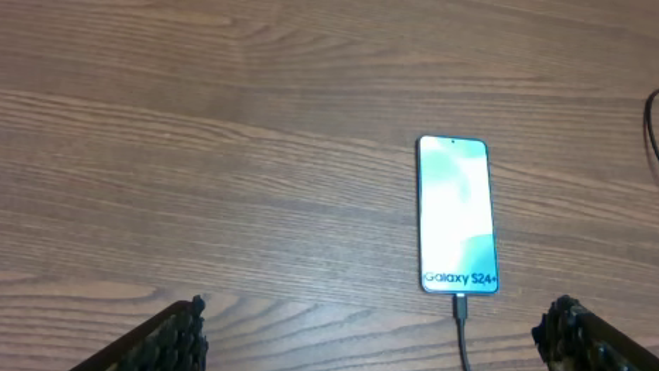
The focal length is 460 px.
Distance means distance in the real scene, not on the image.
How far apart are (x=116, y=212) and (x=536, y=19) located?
521mm

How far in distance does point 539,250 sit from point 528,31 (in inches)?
10.67

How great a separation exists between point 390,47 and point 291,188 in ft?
0.656

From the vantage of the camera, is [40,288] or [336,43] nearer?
[40,288]

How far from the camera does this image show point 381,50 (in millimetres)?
504

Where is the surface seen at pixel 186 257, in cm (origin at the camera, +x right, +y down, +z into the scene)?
(-12.3, 6.2, 41.1)

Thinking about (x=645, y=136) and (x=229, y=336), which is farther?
(x=645, y=136)

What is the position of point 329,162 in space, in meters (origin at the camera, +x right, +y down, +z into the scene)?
(0.001, -0.023, 0.454)

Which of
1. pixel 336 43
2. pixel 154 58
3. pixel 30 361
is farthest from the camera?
pixel 336 43

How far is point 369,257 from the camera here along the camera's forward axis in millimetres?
430

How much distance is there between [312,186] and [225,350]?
0.161 metres

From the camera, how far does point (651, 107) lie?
20.81 inches

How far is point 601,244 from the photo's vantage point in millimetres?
465

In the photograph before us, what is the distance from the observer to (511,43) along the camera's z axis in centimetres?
53.1

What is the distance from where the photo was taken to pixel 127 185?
423 mm

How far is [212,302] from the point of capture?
402 mm

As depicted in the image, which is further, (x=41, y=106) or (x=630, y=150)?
(x=630, y=150)

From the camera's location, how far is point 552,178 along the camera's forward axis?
1.580 ft

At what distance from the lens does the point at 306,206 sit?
438 millimetres

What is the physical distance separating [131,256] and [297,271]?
0.464 ft

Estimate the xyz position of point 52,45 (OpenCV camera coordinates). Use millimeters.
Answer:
(-269, -137, 456)

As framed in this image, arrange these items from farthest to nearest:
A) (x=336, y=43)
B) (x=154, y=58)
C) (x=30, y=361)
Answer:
(x=336, y=43)
(x=154, y=58)
(x=30, y=361)

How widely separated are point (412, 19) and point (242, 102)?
0.736 feet
